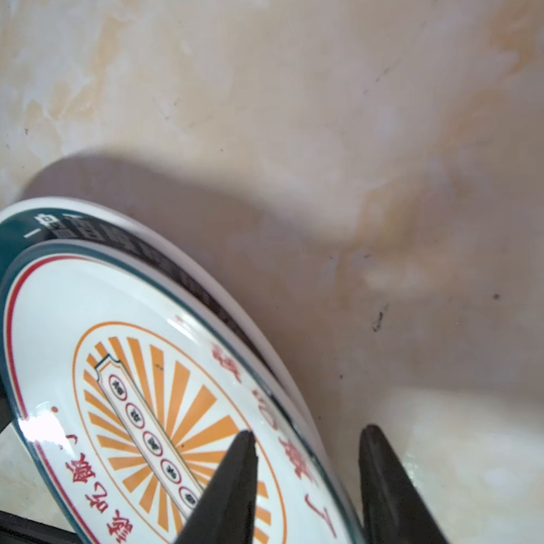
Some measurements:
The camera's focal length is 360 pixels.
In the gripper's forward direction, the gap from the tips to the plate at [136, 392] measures 44 millimetres.
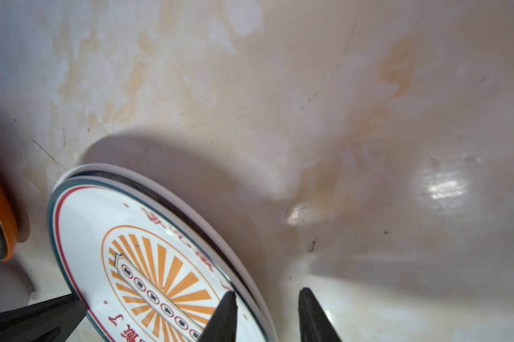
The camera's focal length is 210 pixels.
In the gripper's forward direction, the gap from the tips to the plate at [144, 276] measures 43 millimetres.
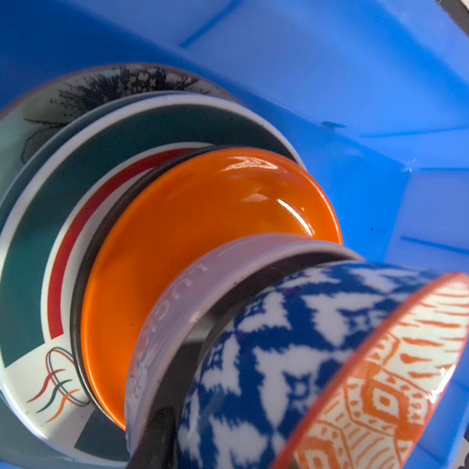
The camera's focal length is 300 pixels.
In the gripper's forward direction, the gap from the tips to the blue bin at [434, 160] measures 193 millimetres.
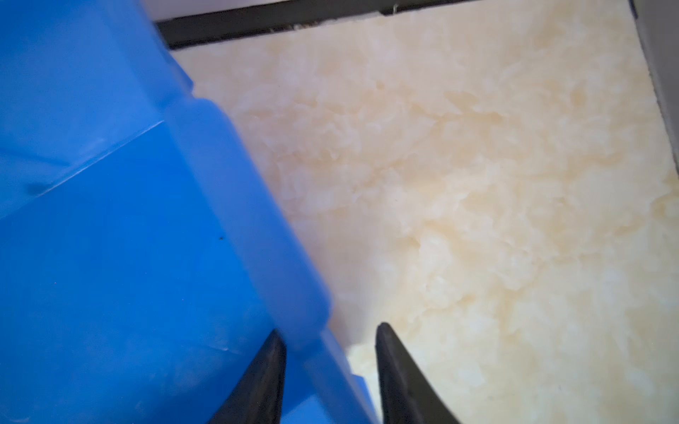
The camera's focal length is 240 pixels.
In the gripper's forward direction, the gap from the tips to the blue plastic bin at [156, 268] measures 71 millimetres.
